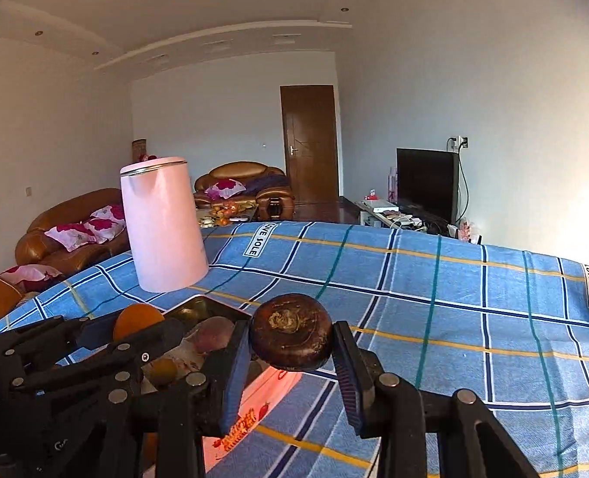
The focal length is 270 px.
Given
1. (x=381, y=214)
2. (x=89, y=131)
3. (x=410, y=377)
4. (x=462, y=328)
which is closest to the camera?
(x=410, y=377)

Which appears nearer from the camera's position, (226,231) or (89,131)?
(226,231)

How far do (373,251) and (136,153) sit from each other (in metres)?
4.652

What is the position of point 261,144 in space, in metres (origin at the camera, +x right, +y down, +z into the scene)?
(-0.530, -1.551, 4.127)

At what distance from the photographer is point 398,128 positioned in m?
2.260

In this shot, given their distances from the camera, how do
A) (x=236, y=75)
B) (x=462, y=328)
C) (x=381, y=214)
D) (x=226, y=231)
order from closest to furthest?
(x=462, y=328), (x=226, y=231), (x=381, y=214), (x=236, y=75)

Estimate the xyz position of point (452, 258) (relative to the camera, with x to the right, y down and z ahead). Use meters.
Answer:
(0.238, 0.026, 0.350)

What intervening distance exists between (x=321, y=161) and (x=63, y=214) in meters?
3.833

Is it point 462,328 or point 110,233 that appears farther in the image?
point 110,233

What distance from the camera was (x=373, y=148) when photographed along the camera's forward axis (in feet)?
9.748

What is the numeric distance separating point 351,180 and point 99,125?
396.1cm

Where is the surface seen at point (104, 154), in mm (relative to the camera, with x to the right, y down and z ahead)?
(-2785, -1318, 3073)

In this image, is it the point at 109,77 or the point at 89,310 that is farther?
the point at 109,77

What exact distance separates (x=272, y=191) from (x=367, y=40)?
2346 millimetres

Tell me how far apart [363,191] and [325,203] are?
42.73 inches

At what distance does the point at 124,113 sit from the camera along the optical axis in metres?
3.447

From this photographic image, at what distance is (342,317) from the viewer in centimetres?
31.5

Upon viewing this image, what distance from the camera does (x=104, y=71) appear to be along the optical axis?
8.990ft

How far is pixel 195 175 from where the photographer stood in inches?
161.66

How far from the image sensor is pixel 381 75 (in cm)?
237.8

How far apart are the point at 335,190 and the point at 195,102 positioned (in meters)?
2.833

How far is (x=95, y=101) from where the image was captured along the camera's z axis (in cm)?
269.5

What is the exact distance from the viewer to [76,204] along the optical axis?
7.066 feet
